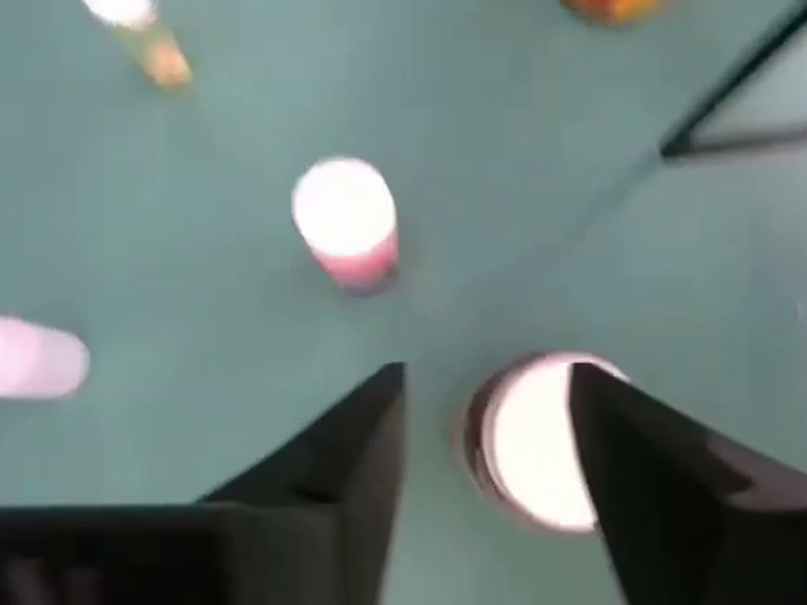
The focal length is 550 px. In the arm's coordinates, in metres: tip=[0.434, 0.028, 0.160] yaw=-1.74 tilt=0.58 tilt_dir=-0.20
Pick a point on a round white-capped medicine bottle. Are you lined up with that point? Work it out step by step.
Round white-capped medicine bottle: pixel (535, 441)
Going straight down, the gripper lands at: (463, 413)
Error right in the image ~ 0.016 m
Error up in the image ~ -0.010 m
Image right, in the arm's axes = (cos(yaw), sin(yaw)) = (cos(-1.74), sin(-1.74)) = (-0.168, -0.986)
Image up, in the arm's axes = (-sin(yaw), cos(yaw)) = (0.986, -0.168)
Move = error right * image right + error up * image up = 0.016 * (-0.168, -0.986) + (-0.010) * (0.986, -0.168) = (-0.013, -0.014) m
New position = tip + move = (0.434, 0.028) + (-0.013, -0.014) = (0.421, 0.014) m
Distance to move = sqrt((-0.013)**2 + (-0.014)**2) = 0.019 m
Lined up (within 0.02 m)? 0.019 < 0.02, so yes
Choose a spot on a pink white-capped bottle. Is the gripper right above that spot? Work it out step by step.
Pink white-capped bottle: pixel (348, 219)
Going straight down, the gripper lands at: (463, 413)
Error right in the image ~ -0.047 m
Error up in the image ~ 0.070 m
Image right, in the arm's axes = (cos(yaw), sin(yaw)) = (cos(-1.74), sin(-1.74)) = (-0.168, -0.986)
Image up, in the arm's axes = (-sin(yaw), cos(yaw)) = (0.986, -0.168)
Move = error right * image right + error up * image up = -0.047 * (-0.168, -0.986) + 0.070 * (0.986, -0.168) = (0.077, 0.035) m
New position = tip + move = (0.434, 0.028) + (0.077, 0.035) = (0.511, 0.063) m
Distance to move = sqrt(0.077**2 + 0.035**2) = 0.085 m
Lined up (within 0.02 m)? 0.085 >= 0.02, so no
